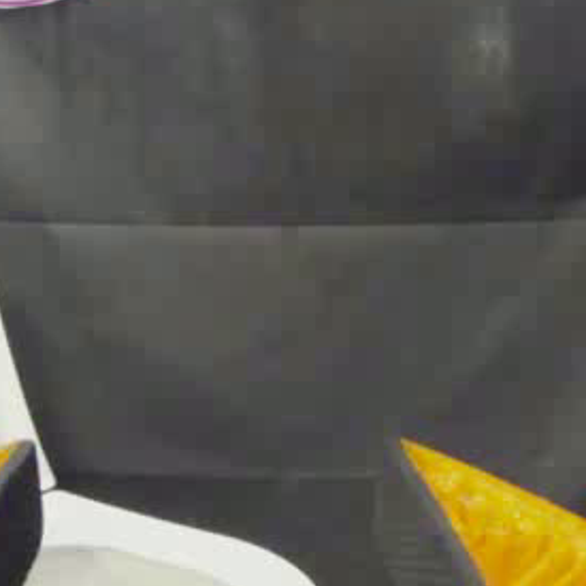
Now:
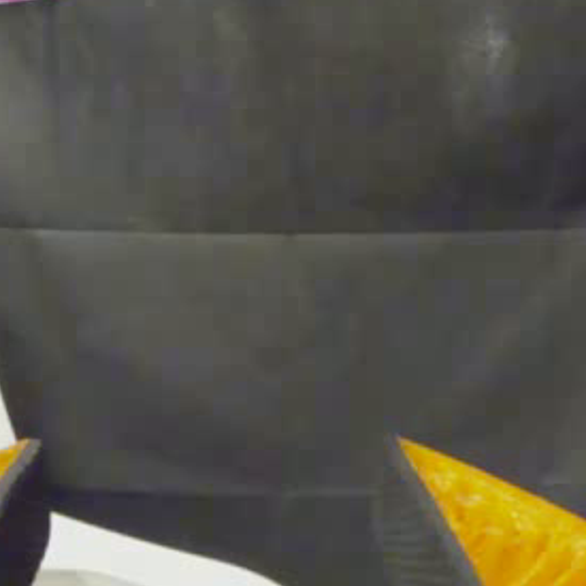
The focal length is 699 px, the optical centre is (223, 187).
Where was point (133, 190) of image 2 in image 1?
[142, 186]
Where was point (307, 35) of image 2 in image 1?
[307, 37]
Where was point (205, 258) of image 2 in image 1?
[211, 250]
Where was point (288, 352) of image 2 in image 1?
[291, 339]
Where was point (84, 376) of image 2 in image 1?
[96, 363]
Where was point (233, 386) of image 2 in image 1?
[238, 372]
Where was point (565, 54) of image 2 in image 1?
[554, 53]
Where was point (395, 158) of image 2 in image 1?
[391, 154]
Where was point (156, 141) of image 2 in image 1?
[164, 139]
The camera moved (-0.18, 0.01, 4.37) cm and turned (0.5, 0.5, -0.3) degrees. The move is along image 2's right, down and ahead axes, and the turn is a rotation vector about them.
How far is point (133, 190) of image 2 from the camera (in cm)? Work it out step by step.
In image 1: (142, 186)
Lens distortion: small
Without the rotation = (142, 186) rotated by (-0.5, -0.5, 0.3) degrees = (136, 192)
Disparity in x = 136 - 133 = 3 px, too small to triangulate
Depth by eye ≈ 82.8 cm
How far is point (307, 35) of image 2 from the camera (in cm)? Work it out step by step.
In image 1: (307, 37)
Lens distortion: too large to triangulate
Depth by eye ≈ 77.8 cm
